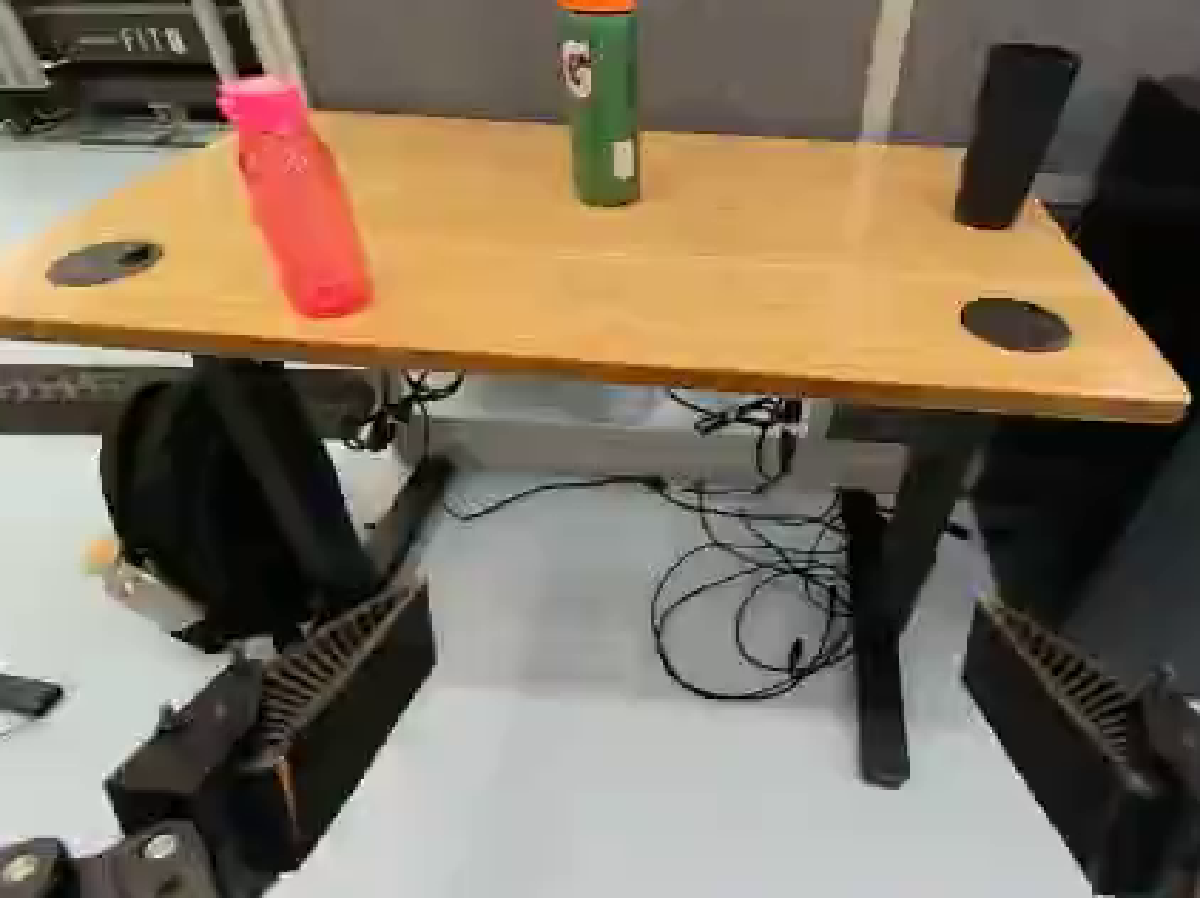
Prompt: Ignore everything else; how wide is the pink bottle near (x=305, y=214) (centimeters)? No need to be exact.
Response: around 7 cm

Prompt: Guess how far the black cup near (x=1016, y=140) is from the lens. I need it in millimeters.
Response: around 696 mm

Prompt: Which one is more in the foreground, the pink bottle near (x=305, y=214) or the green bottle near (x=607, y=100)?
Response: the pink bottle

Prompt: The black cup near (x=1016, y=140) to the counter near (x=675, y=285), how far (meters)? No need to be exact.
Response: around 0.39 m

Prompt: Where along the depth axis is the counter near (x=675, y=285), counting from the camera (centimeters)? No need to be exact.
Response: around 64 cm

